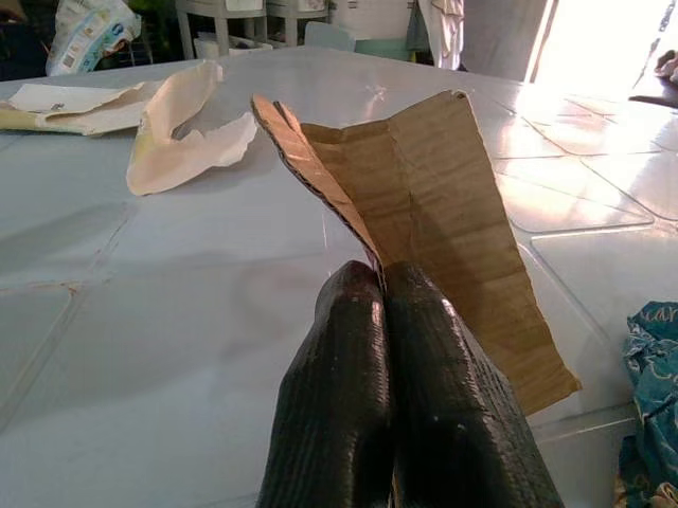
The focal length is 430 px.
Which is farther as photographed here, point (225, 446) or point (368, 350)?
point (225, 446)

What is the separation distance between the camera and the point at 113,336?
0.159m

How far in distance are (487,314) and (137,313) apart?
0.430 ft

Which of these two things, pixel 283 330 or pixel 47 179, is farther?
pixel 47 179

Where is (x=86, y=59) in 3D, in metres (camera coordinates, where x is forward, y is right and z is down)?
(1.514, -0.880, -0.676)

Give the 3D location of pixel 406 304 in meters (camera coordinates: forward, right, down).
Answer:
(0.074, 0.012, 0.009)

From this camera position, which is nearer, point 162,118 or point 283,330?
point 283,330

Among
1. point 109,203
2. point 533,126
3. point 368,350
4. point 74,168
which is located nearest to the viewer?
point 368,350

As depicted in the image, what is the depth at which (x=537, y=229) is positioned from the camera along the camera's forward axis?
249 millimetres

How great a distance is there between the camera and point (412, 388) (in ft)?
0.203

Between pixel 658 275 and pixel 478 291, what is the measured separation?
143 millimetres

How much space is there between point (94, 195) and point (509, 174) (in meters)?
0.283

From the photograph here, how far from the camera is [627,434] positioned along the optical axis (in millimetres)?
132

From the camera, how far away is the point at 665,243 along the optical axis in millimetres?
241

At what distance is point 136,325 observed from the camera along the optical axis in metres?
0.164

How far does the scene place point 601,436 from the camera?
0.428ft

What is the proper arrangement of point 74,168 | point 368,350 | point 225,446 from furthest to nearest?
point 74,168
point 225,446
point 368,350

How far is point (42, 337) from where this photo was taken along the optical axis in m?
0.158

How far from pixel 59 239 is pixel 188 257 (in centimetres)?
6.8

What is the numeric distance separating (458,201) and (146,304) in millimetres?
128

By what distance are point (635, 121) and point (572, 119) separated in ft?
0.250

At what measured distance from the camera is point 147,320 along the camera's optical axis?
0.547 ft

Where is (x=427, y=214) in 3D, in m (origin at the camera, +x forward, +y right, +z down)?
(0.137, 0.030, -0.011)
